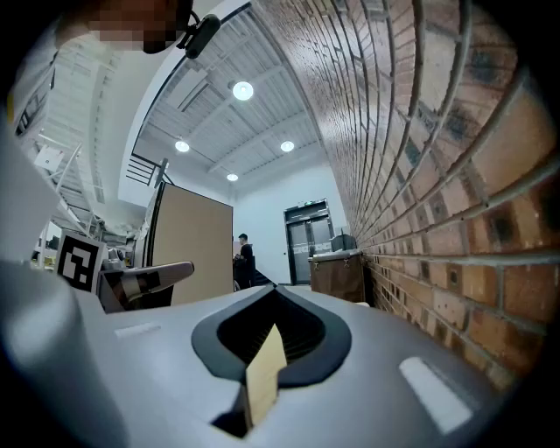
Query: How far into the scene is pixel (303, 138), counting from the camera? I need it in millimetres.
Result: 5163 millimetres
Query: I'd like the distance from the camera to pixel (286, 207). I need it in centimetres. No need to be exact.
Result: 553 centimetres
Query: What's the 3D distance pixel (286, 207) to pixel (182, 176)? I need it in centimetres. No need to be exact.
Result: 461 centimetres
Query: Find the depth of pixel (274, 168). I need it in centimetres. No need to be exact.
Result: 619 centimetres
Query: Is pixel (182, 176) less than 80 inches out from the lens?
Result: no
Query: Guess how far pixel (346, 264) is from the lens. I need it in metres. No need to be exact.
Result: 0.85 metres
